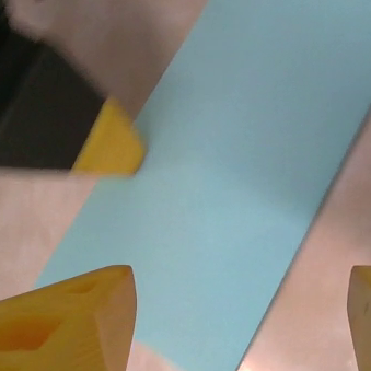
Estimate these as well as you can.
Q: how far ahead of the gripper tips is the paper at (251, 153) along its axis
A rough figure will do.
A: 11 centimetres.
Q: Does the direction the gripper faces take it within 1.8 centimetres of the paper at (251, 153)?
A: No.
